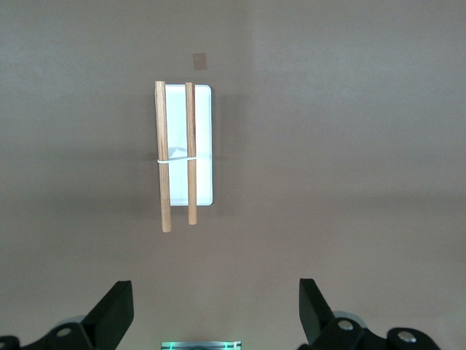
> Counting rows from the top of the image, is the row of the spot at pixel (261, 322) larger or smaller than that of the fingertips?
larger
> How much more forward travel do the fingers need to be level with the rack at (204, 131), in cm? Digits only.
40.7
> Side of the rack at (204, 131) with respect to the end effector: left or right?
left
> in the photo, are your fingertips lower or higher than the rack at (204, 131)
lower
